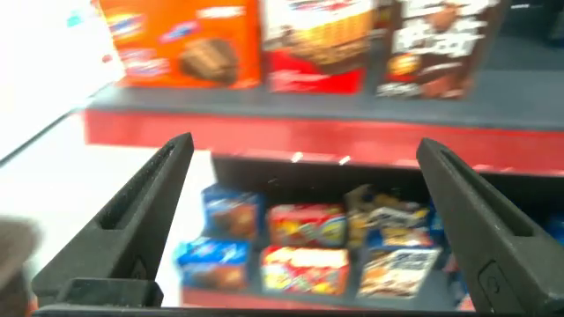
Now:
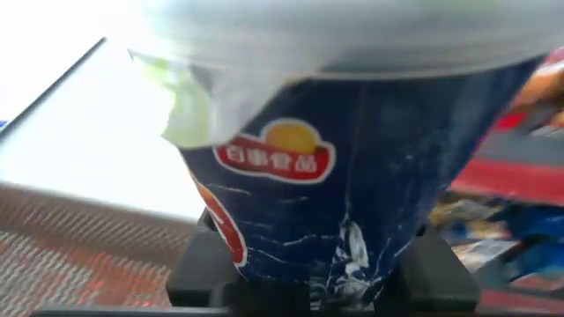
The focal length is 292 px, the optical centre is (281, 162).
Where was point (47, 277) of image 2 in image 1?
out of view
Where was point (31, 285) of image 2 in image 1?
out of view
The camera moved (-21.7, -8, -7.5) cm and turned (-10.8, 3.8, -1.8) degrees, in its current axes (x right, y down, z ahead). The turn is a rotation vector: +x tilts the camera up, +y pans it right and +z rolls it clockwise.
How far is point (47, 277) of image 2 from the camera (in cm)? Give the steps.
Match in image 1: out of view, so can't triangulate
Depth by eye ≈ 35.4 cm
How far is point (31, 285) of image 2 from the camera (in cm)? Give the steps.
Match in image 1: out of view, so can't triangulate
Depth by eye ≈ 34.8 cm
